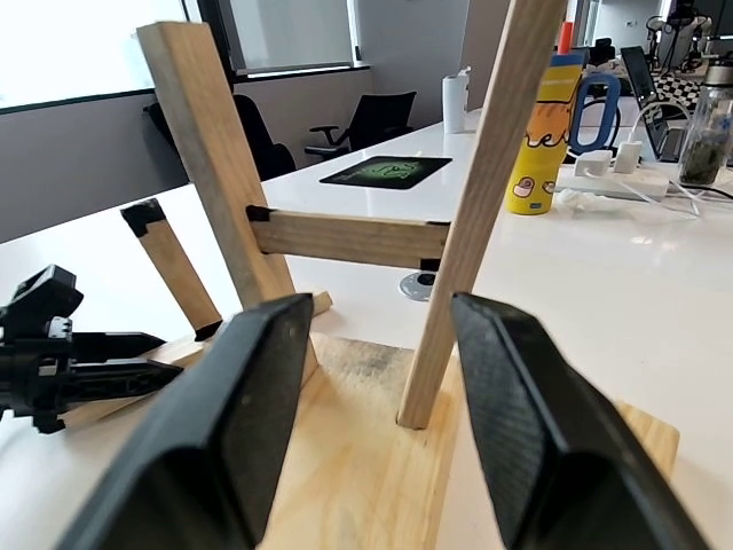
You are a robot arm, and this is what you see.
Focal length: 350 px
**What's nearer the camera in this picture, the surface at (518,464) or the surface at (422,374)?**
The surface at (518,464)

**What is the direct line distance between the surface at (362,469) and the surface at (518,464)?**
~0.143 m

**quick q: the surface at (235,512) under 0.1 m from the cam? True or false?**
True

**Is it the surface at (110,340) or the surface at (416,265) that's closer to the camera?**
The surface at (416,265)

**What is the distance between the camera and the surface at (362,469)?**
~0.186 m

